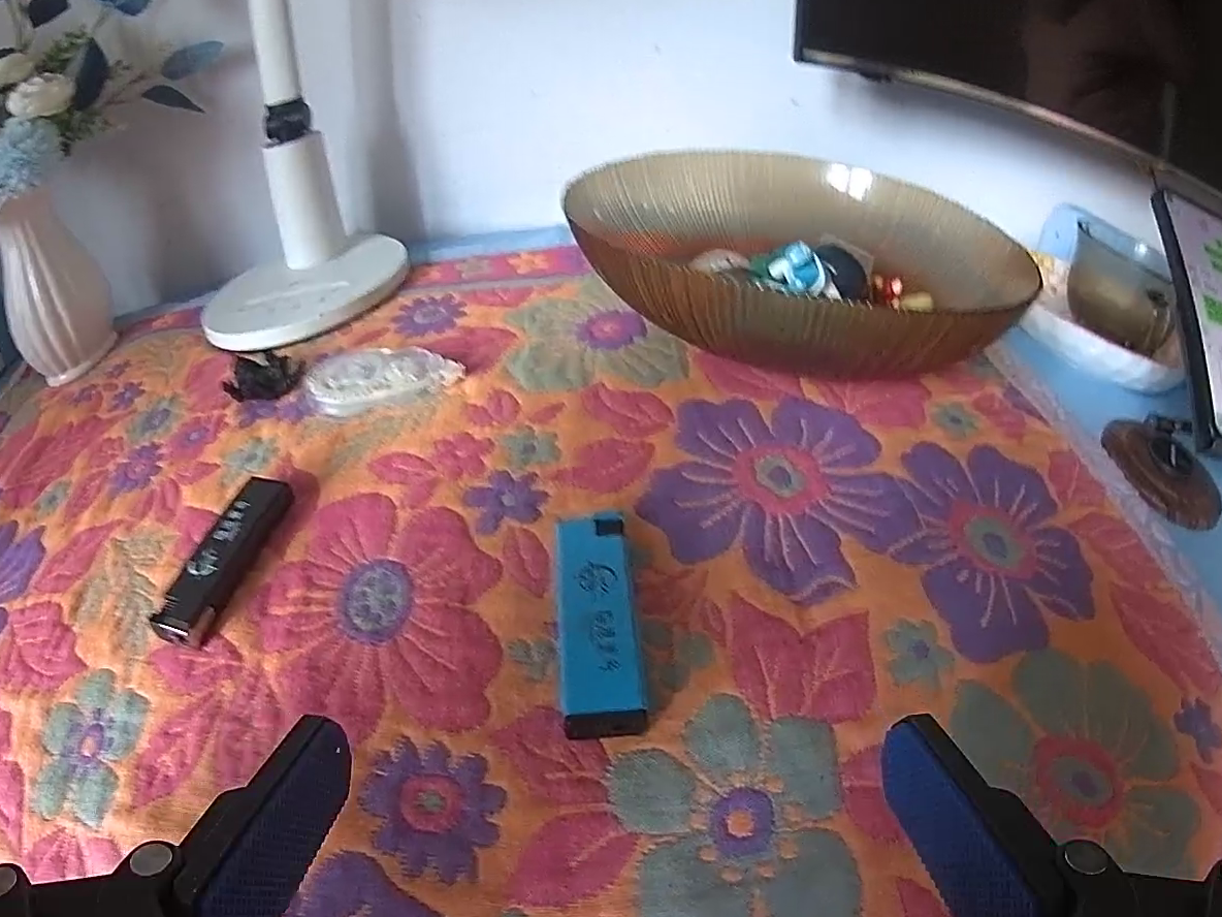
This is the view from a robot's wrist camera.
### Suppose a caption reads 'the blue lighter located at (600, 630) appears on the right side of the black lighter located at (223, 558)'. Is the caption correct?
Yes.

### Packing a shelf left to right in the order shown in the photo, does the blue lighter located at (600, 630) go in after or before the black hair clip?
After.

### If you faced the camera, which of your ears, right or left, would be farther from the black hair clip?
Left.

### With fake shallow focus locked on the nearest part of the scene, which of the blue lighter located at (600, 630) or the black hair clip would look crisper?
The blue lighter.

